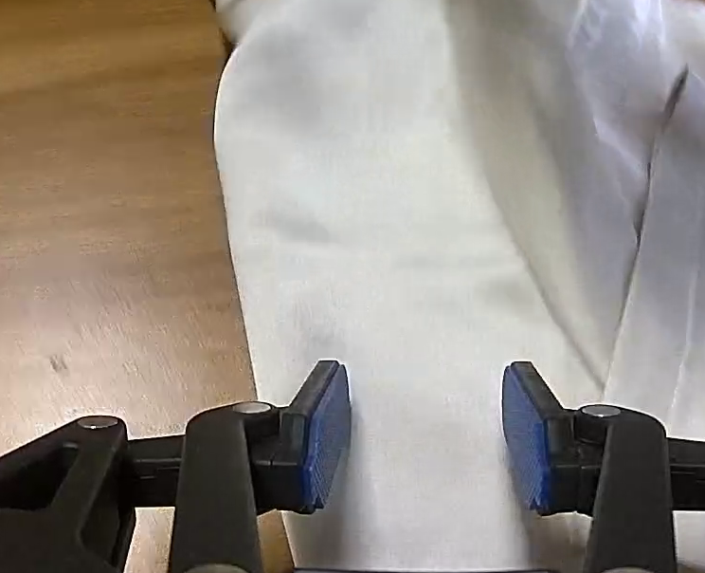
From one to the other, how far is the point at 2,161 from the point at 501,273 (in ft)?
0.45

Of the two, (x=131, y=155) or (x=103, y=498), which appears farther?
(x=131, y=155)

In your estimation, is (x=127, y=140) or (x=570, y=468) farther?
(x=127, y=140)

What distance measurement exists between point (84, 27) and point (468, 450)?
0.562ft

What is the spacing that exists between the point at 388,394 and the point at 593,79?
0.464ft

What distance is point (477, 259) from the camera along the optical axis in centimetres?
17.8

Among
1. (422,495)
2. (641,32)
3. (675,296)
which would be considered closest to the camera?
(422,495)

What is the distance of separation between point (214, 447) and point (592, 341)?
11.0 centimetres

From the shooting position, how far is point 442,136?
7.72 inches

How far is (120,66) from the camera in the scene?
200 millimetres

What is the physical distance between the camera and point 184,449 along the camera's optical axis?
0.286 feet

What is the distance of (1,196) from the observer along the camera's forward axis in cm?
17.0

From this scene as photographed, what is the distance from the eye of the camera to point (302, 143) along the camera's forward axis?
18.6 centimetres

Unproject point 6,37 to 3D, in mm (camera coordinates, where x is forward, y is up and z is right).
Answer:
(199, 76, -113)

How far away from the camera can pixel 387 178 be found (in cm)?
18.6

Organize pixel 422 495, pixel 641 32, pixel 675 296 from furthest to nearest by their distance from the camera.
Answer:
pixel 641 32 > pixel 675 296 > pixel 422 495

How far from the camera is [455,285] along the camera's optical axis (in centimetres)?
17.3

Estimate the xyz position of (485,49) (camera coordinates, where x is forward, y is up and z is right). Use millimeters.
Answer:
(211, 74, 41)

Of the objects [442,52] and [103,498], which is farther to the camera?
[442,52]

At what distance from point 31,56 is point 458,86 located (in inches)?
5.25

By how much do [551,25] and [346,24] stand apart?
8.0 cm

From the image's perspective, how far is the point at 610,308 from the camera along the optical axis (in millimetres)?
171

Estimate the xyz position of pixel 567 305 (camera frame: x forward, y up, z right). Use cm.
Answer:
(17.2, -0.6, 5.3)
